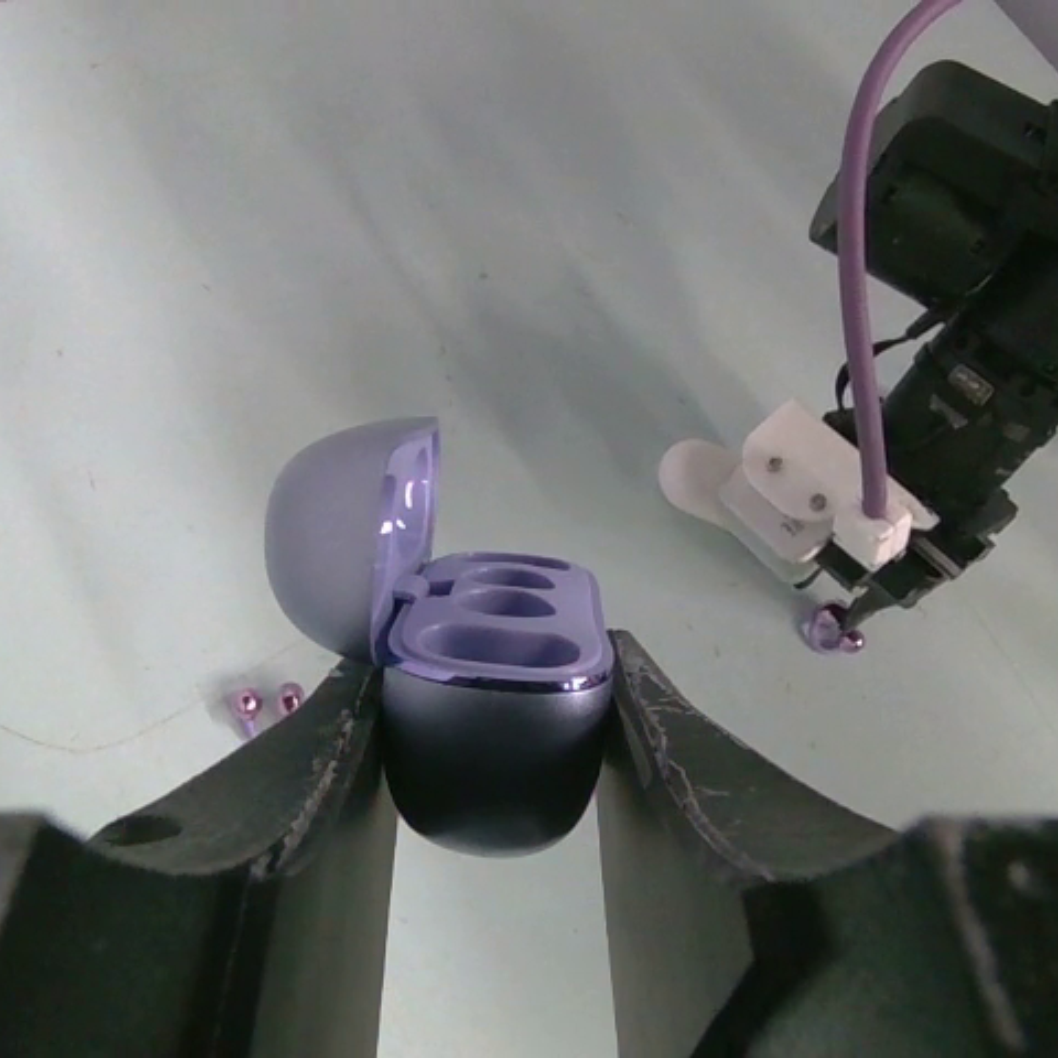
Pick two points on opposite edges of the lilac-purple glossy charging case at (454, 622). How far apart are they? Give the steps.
Actual size ≈ 5.6 cm
Edges: (344, 431), (572, 826)
Size in pixels = √((572 − 344)² + (826 − 431)²) = 456 px
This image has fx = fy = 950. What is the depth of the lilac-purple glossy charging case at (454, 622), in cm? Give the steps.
Distance = focal length × actual size / size in pixels = 950 × 5.6 / 456 = 11.7 cm
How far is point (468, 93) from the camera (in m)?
0.573
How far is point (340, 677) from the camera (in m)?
0.120
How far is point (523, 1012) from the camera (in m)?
0.367
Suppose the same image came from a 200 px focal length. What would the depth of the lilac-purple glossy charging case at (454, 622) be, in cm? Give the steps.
Distance = focal length × actual size / size in pixels = 200 × 5.6 / 456 = 2.5 cm
